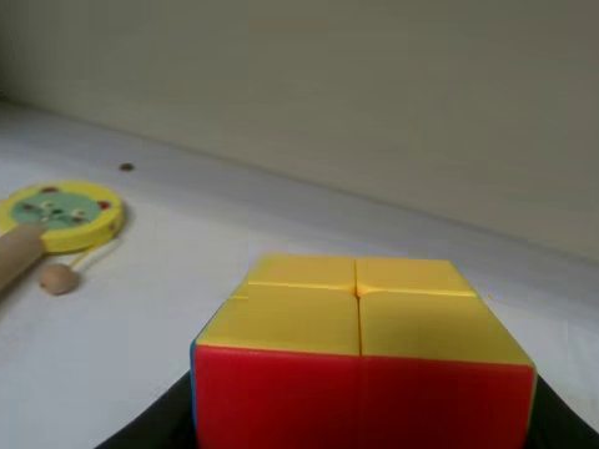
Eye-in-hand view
**Say the depth of pixel (472, 220).**
28.0 centimetres

**I'd like the distance from the camera to pixel (597, 144).**
24.2 centimetres

**Give an estimate of the distance between pixel (528, 319) and pixel (64, 261).**
23.6 centimetres

